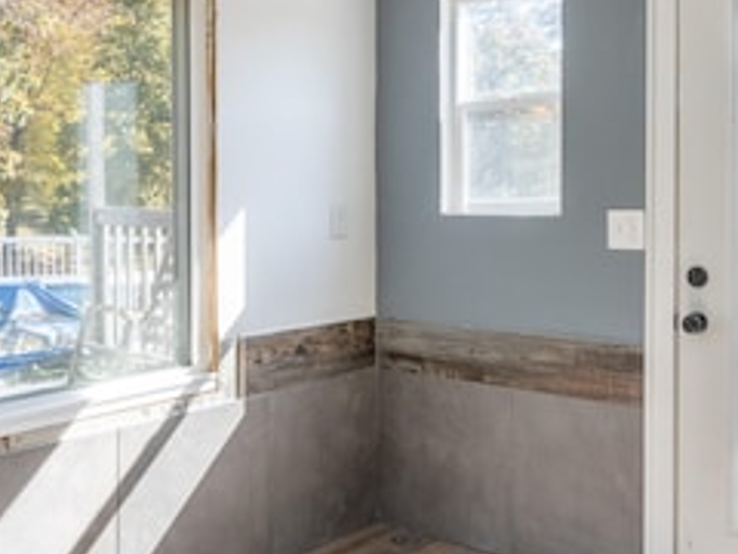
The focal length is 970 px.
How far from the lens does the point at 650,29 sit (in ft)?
9.81

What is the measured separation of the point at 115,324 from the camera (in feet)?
9.90

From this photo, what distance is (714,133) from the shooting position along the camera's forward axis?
113 inches

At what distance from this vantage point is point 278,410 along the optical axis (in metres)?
3.46

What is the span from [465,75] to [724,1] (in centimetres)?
100

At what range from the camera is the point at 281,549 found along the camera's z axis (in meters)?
3.49

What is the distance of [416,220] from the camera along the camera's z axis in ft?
12.0

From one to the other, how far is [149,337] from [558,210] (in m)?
1.42

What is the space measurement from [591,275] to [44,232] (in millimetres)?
1730

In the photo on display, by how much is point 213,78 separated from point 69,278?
81cm

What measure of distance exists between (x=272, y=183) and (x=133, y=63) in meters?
0.64

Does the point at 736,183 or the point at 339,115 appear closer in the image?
the point at 736,183

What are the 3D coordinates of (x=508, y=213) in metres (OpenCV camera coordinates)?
(0.50, -0.23, 3.41)

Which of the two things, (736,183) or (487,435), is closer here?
(736,183)

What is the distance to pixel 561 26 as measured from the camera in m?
3.23

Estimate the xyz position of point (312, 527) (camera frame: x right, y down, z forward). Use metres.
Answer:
(-0.20, 0.92, 3.60)

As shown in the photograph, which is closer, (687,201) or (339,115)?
(687,201)

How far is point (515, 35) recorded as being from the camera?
3.40 meters

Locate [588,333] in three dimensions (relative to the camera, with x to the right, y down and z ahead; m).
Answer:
(0.74, 0.19, 3.23)

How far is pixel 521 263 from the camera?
3387mm

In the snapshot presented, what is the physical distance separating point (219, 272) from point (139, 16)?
86cm
